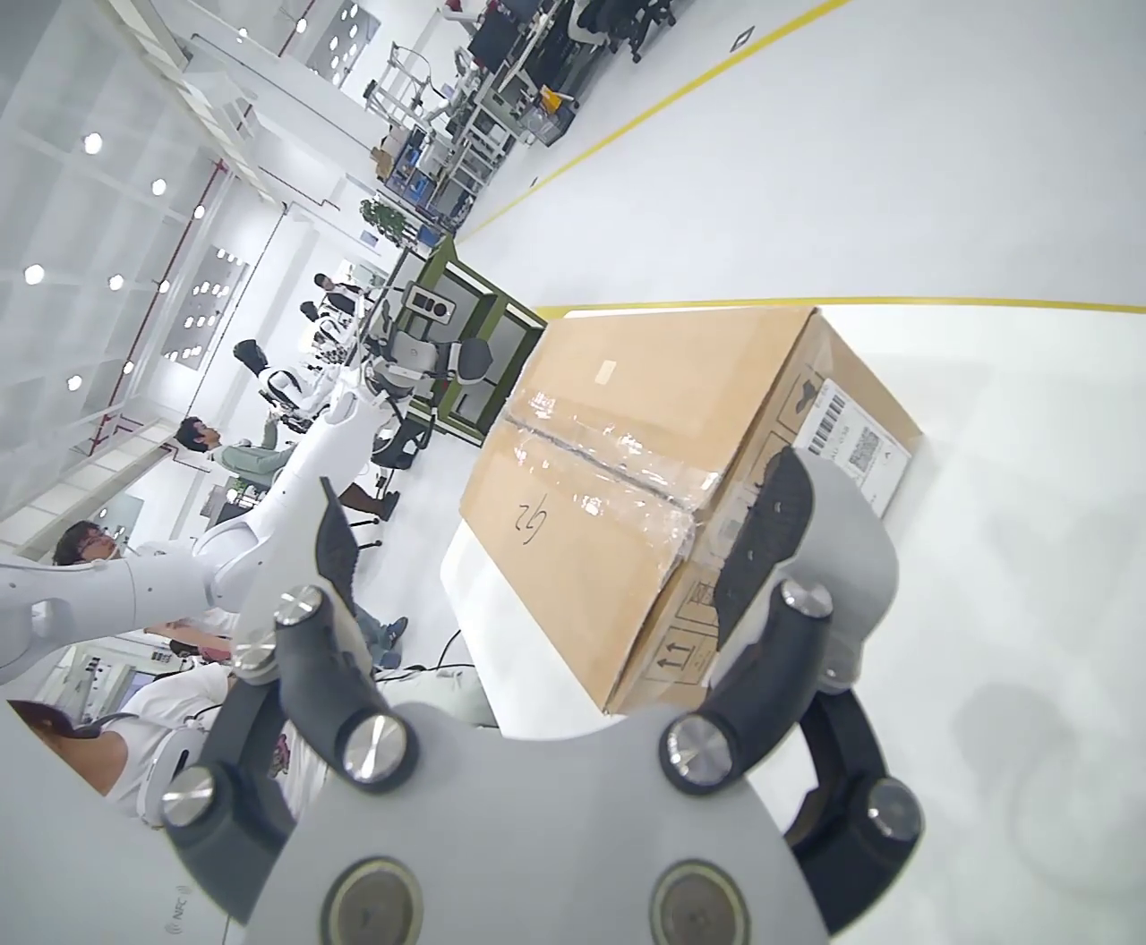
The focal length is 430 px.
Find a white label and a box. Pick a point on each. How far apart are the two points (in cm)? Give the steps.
White label: at (837, 431), depth ~ 24.3 cm
Box: at (634, 438), depth ~ 28.5 cm
Difference in the image plane ~ 11.5 cm
Depth difference = 28.5 - 24.3 = 4.2 cm
Distance = sqrt(difference in the image plane**2 + depth difference**2) = sqrt(11.5**2 + 4.2**2) = 12.2 cm
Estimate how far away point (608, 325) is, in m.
0.368
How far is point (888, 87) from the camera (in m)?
1.155
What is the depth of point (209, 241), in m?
5.152
